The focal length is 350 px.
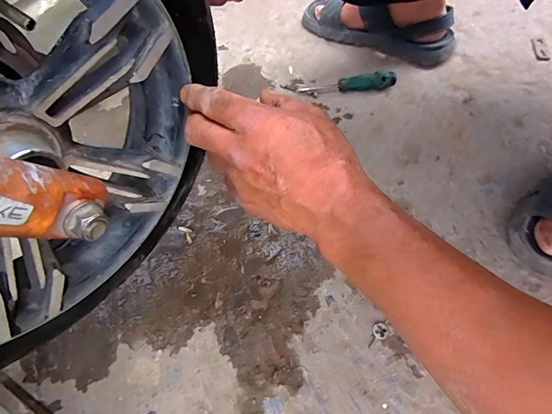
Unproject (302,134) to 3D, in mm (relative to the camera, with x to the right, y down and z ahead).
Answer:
(17, -48, 232)

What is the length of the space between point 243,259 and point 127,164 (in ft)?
0.762

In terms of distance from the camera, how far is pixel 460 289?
6.83 inches

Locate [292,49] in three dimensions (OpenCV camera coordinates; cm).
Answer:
(3.2, -30.5, 68.3)

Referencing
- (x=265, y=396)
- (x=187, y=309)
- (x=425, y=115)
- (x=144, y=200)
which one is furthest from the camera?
(x=425, y=115)

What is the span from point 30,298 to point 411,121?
0.551 meters

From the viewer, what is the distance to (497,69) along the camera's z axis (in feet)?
2.068

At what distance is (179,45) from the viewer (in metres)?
0.261

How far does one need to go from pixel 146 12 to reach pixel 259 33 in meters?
0.519

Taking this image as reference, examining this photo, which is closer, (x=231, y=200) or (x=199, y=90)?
(x=199, y=90)

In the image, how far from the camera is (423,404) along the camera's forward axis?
38.8cm

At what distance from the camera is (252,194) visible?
25.7 centimetres

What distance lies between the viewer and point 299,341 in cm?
42.6

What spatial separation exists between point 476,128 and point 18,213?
2.002 feet

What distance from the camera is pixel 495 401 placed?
15.4 cm

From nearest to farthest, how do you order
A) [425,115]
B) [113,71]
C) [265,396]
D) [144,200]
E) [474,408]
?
[474,408] < [113,71] < [144,200] < [265,396] < [425,115]

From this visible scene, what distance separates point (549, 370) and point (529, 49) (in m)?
0.709

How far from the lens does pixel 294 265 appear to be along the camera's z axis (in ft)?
1.540

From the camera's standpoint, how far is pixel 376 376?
403 millimetres

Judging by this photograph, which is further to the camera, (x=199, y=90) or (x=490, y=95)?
(x=490, y=95)

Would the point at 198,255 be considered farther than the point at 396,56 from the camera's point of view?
No

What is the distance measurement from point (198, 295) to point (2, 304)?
0.778 ft

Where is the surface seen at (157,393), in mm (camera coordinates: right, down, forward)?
(-138, 216, 411)
